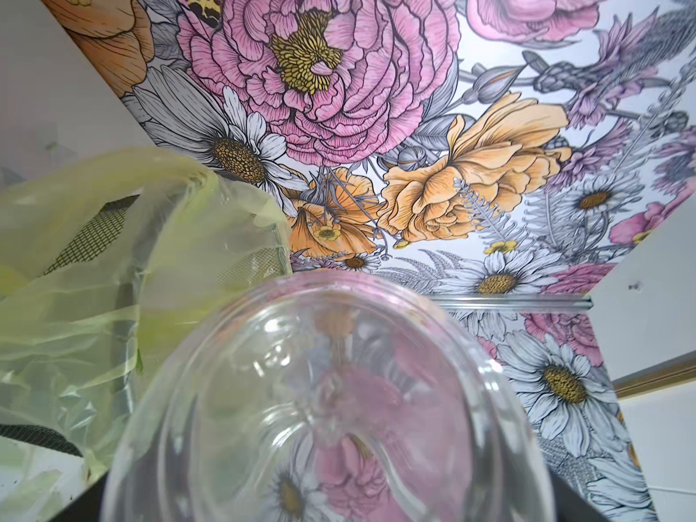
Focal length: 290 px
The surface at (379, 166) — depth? 20.9 in
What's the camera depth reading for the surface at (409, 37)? 14.2 in
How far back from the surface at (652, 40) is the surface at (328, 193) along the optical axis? 8.8 in
